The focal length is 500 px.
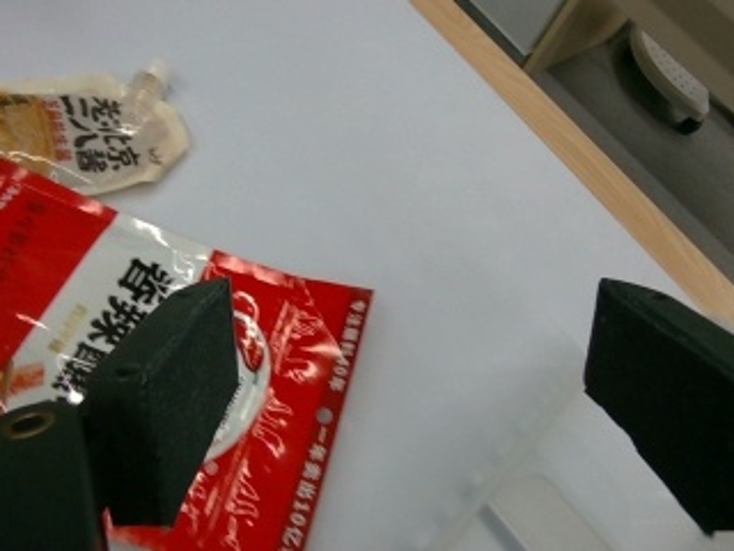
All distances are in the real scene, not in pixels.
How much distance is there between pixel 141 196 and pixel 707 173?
5.974 feet

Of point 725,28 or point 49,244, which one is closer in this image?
point 49,244

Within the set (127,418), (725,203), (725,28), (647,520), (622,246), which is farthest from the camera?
(725,203)

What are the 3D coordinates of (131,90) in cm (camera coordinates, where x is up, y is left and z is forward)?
(12.3, 15.7, 33.1)

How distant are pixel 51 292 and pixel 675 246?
498 millimetres

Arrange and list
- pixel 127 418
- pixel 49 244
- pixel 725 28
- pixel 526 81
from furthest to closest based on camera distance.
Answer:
1. pixel 725 28
2. pixel 526 81
3. pixel 49 244
4. pixel 127 418

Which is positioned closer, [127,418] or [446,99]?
[127,418]

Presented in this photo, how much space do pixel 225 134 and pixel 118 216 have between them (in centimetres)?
9.8

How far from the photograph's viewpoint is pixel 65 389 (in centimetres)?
23.8

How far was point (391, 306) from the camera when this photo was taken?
321 millimetres

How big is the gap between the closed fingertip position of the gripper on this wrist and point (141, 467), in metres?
0.063

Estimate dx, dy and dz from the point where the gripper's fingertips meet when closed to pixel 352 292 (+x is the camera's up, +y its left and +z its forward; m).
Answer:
(-0.004, 0.018, 0.183)

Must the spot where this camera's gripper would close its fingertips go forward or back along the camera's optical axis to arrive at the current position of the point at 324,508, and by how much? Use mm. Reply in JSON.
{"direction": "forward", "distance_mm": 140}

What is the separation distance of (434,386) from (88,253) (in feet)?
0.687

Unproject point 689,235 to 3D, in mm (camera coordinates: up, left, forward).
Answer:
(116, -934, 1431)

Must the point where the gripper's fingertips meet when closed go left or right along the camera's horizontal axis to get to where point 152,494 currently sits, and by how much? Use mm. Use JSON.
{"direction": "left", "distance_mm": 38}

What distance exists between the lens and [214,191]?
321 millimetres

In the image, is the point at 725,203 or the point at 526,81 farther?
the point at 725,203

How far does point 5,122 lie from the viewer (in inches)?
11.09

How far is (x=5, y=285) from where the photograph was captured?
0.236 meters

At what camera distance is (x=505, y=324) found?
340 millimetres

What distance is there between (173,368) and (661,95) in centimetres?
209.0

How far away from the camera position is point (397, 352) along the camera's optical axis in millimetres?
307

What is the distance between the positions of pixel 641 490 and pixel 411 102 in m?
0.331

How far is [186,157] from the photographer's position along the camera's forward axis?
12.91 inches

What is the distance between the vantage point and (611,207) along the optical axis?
0.461 metres

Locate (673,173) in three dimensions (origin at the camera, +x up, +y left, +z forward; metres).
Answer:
(0.320, -0.960, 1.549)
